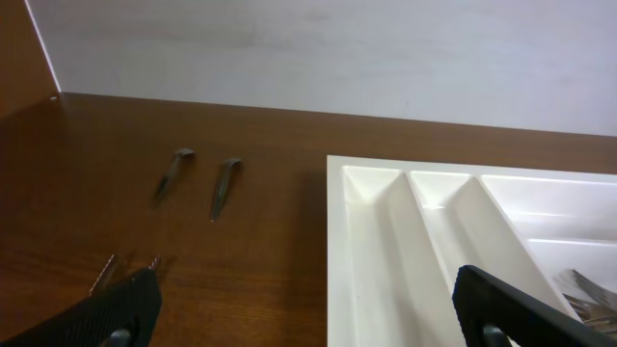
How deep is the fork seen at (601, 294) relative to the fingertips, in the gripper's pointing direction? ~138 mm
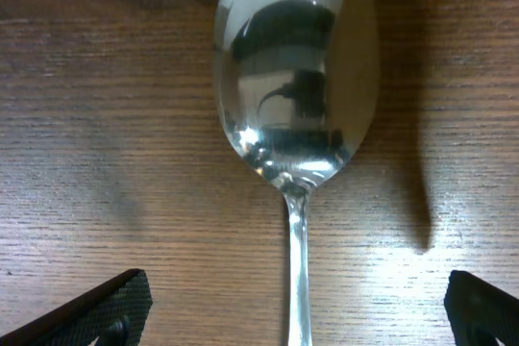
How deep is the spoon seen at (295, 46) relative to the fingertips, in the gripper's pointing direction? ~9 mm
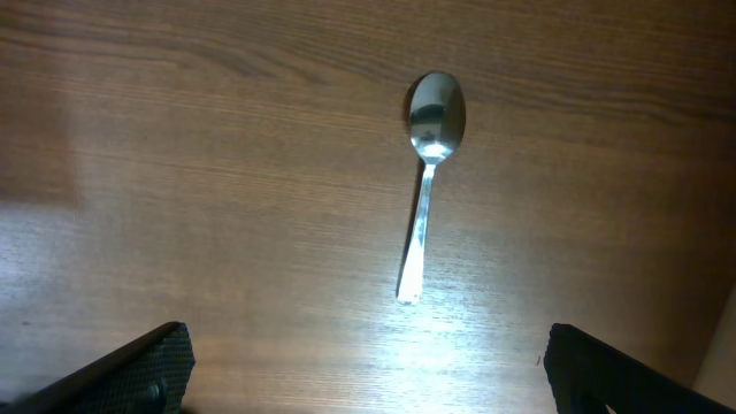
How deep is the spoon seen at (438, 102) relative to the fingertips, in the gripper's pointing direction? ~206 mm
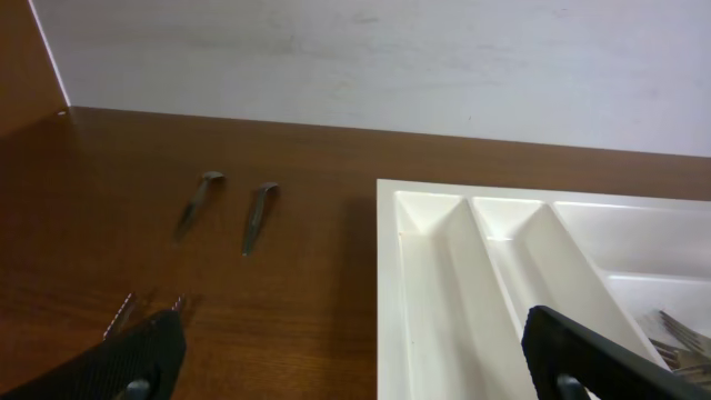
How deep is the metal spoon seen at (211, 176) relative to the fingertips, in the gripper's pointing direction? ~352 mm
